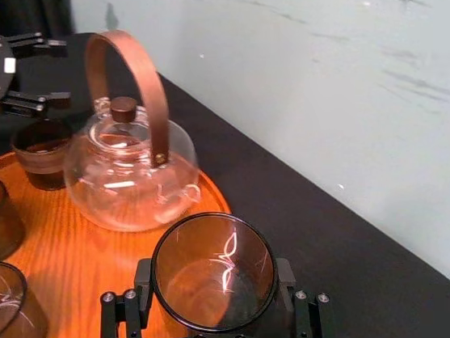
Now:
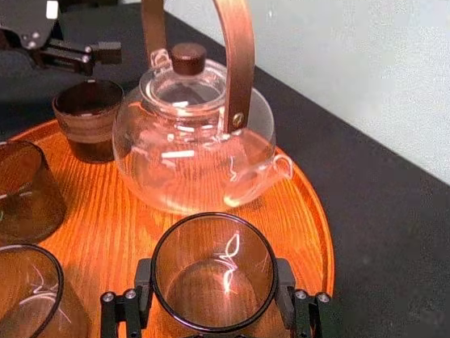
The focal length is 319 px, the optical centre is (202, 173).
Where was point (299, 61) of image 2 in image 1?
[226, 96]
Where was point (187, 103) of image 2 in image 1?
[123, 144]
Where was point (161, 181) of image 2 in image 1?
[106, 205]
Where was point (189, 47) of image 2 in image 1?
[124, 100]
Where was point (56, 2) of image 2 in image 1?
[13, 59]
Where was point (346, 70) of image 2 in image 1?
[260, 106]
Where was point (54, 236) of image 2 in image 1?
[16, 254]
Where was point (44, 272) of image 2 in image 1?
[11, 284]
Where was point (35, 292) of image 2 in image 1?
[3, 300]
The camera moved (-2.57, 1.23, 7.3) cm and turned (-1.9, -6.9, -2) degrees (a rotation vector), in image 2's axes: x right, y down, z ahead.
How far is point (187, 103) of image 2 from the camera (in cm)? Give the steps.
Same point in image 1: (123, 144)
Lens distortion: small
Corrected for the turn = (123, 144) rotated by (1.9, 6.9, 2) degrees = (164, 132)
Shift in y = 132 − 103 = 29 px
Pixels from centre = 132 − 173 = -41 px
Depth = (focal length × move down − pixels from centre × move ahead) ÷ shift = (319 × 1.23 − (-41) × 7.3) ÷ 29 = (392.37 − (-299.3)) ÷ 29 = 691.67 ÷ 29 = 23.9 cm
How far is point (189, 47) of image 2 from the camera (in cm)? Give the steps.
Same point in image 1: (124, 100)
Lens distortion: small
Corrected for the turn = (124, 100) rotated by (1.9, 6.9, 2) degrees = (166, 88)
Shift in y = 88 − 47 = 41 px
Pixels from centre = 88 − 173 = -85 px
Depth = (focal length × move down − pixels from centre × move ahead) ÷ shift = (319 × 1.23 − (-85) × 7.3) ÷ 41 = (392.37 − (-620.5)) ÷ 41 = 1012.87 ÷ 41 = 24.7 cm
